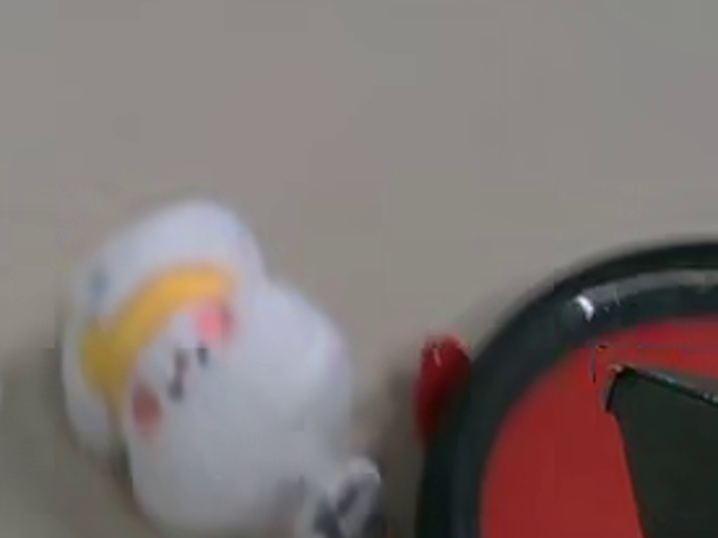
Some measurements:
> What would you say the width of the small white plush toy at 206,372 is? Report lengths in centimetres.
4.6 cm.
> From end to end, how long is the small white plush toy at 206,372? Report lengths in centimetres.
6.6 cm.
